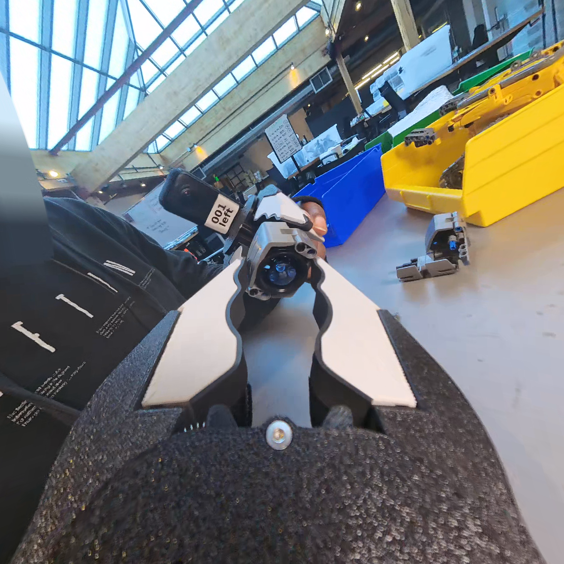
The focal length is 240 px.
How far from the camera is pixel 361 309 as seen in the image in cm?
9.3

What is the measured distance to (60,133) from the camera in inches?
180.97

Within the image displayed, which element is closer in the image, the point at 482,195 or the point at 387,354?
the point at 387,354

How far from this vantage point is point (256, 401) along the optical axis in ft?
0.823

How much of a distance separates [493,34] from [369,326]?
6845mm

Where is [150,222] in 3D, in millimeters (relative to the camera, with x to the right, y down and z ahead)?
(-1629, -732, 2926)

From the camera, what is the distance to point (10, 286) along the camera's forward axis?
7.82 inches

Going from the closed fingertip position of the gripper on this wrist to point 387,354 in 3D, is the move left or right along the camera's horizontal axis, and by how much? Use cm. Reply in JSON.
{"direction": "right", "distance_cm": 3.3}

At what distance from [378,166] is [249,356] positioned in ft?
1.658

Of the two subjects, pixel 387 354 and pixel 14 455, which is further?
pixel 14 455

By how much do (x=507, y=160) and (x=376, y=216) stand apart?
10.08 inches

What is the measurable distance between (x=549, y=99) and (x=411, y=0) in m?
7.672

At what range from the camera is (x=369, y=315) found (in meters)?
0.090

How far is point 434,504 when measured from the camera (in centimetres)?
4.2

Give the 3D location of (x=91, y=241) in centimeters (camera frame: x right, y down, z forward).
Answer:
(-23.6, -5.0, 29.3)

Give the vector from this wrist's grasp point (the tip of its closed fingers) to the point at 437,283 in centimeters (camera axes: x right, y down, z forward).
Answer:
(16.0, 1.6, 9.1)

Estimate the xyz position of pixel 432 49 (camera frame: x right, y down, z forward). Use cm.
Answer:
(191.8, -295.3, 301.0)

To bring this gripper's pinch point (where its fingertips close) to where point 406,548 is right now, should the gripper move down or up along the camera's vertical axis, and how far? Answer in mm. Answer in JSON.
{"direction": "down", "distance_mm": 57}

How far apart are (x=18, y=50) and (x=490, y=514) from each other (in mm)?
6274

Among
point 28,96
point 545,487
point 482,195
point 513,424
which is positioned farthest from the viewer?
point 28,96

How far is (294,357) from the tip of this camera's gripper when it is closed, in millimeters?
158

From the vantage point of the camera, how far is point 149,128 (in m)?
4.528

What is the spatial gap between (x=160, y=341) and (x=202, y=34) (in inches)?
287.50

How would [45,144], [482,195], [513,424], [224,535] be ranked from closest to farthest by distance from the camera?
[224,535] → [513,424] → [482,195] → [45,144]

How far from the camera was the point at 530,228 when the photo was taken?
0.234 meters

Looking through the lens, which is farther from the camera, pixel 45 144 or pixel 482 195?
pixel 45 144

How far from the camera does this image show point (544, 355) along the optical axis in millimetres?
146
